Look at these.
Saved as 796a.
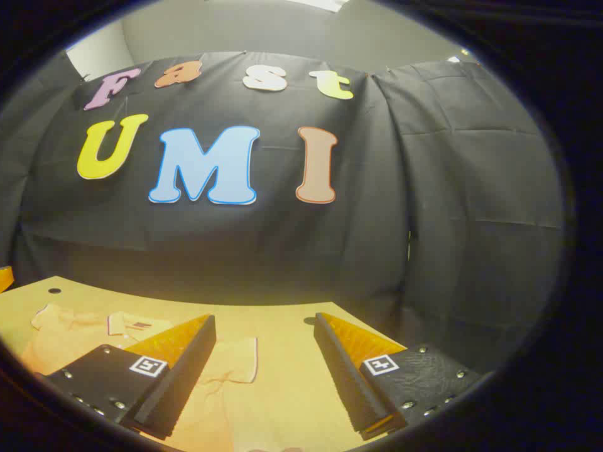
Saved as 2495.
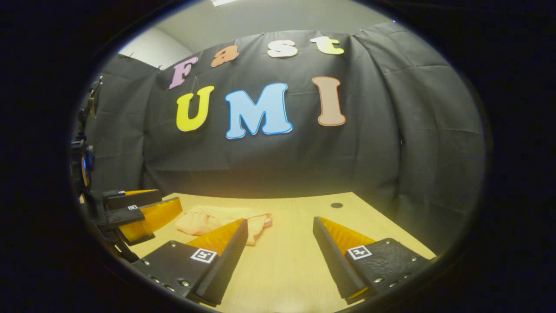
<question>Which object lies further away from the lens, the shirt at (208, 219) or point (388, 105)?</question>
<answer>Point (388, 105).</answer>
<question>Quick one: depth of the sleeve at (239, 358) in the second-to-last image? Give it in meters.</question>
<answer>Estimated at 0.295 m.</answer>
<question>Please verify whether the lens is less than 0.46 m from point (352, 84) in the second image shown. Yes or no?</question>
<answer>no</answer>
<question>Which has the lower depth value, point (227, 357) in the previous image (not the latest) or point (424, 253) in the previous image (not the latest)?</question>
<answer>Looks like point (227, 357) in the previous image (not the latest).</answer>
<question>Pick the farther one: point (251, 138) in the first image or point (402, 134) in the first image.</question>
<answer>I think point (402, 134) in the first image.</answer>
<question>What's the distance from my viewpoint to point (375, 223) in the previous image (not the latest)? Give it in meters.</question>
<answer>Its depth is about 0.701 m.</answer>
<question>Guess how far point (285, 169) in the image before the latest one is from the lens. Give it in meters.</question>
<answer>0.633 m, roughly.</answer>
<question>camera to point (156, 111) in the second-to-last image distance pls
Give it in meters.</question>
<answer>That's 0.510 m.</answer>
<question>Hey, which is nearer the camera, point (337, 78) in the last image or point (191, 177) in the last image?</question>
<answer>Point (337, 78) in the last image, I think.</answer>
